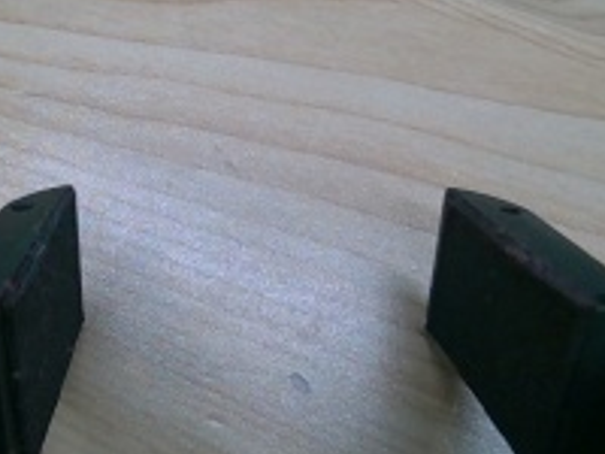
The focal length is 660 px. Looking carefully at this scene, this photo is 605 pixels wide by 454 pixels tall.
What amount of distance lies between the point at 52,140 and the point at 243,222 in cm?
3.9

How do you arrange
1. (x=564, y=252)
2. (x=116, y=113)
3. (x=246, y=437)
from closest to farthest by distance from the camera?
(x=564, y=252) < (x=246, y=437) < (x=116, y=113)

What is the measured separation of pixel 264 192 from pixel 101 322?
0.04 m

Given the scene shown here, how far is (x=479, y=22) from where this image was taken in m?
0.15

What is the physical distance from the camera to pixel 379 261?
0.378 feet

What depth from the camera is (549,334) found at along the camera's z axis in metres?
0.07

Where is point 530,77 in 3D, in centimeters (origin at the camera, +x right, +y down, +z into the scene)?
(4.5, -3.0, 14.0)

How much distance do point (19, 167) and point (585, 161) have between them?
0.10 meters

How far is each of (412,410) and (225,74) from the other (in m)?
0.07

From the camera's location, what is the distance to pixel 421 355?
108 millimetres

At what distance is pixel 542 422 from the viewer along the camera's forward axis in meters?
0.07

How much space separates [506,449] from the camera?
10.3cm

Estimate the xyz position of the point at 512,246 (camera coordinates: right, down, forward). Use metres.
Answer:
(0.023, 0.002, 0.078)

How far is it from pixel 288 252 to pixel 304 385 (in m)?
0.02

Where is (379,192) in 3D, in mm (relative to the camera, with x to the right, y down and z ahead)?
(13, -6, 122)

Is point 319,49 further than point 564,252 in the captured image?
Yes

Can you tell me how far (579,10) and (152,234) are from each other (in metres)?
0.10

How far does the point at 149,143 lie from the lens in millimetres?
121

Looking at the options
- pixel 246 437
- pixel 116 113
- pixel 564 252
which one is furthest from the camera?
pixel 116 113

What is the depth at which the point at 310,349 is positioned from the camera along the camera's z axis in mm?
106

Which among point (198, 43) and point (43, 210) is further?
point (198, 43)

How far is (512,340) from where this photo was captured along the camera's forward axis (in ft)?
0.25
